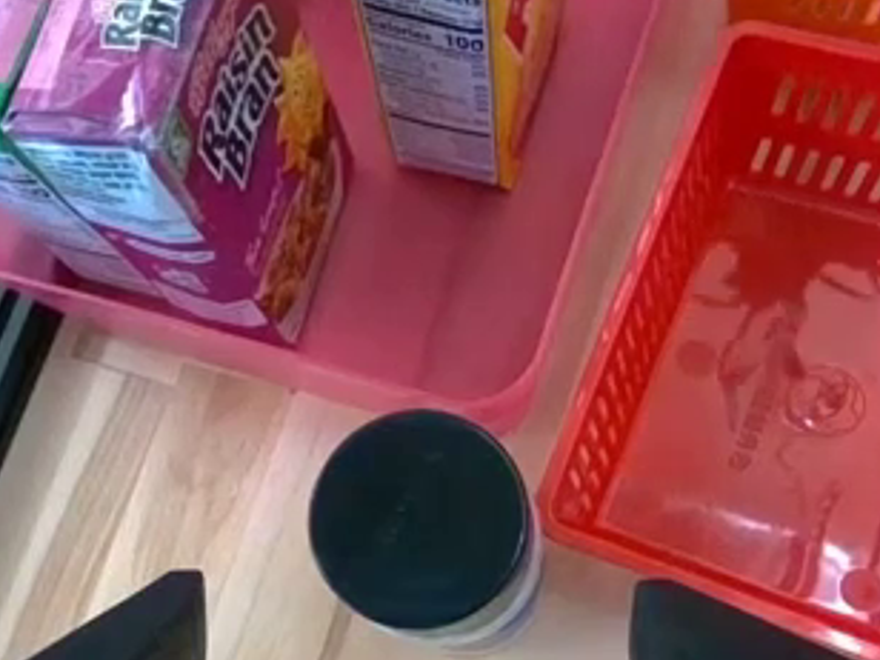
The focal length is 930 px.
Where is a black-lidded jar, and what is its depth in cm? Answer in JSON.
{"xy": [418, 510], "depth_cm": 18.3}
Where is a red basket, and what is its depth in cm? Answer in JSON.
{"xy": [844, 358], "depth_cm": 27.6}
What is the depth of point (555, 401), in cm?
29.7
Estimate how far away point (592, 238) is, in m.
0.305
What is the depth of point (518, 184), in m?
0.316
